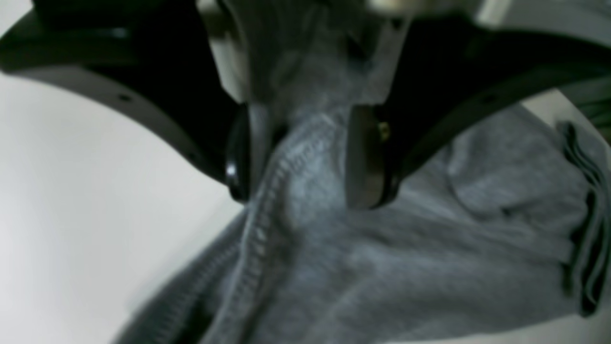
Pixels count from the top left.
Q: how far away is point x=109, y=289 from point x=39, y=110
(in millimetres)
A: 67 mm
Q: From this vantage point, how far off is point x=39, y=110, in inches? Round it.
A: 3 in
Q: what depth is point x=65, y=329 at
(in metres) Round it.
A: 0.09 m
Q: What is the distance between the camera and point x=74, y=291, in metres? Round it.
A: 0.09 m
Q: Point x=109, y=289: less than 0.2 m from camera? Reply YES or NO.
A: YES
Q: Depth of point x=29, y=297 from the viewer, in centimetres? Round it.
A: 8 cm
